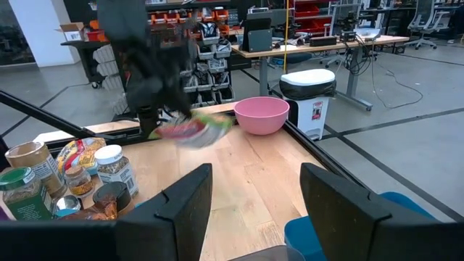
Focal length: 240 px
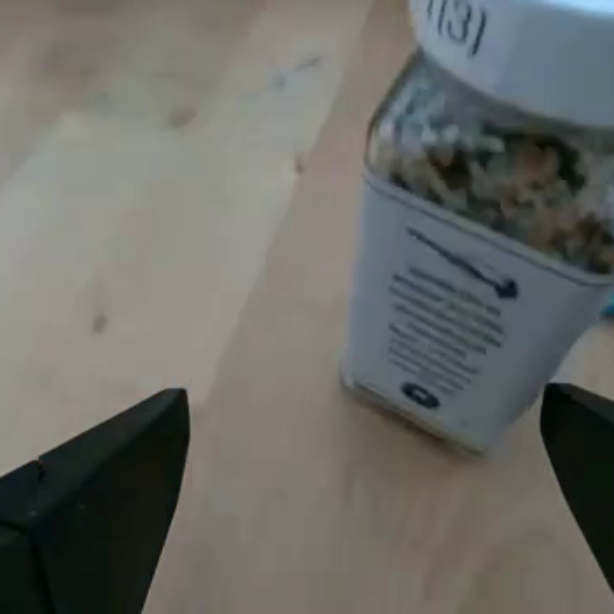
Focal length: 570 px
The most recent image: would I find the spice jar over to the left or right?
Right
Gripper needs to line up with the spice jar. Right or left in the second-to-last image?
Left
